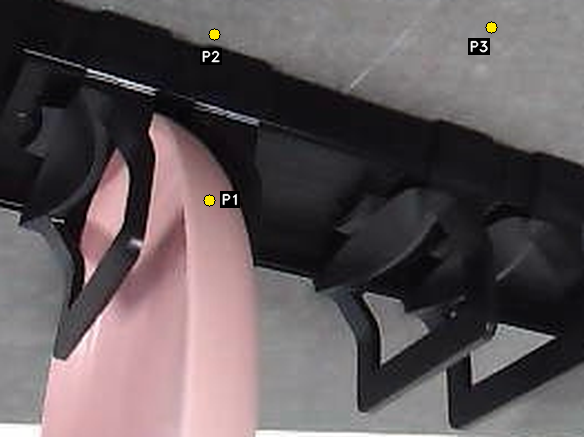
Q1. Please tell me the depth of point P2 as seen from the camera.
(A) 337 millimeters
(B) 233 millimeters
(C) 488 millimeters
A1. (A)

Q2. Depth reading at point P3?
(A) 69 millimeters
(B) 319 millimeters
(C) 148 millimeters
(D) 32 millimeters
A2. (B)

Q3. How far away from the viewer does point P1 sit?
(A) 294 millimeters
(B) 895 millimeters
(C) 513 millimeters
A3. (A)

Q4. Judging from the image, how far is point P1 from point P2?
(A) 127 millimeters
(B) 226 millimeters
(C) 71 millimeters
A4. (C)

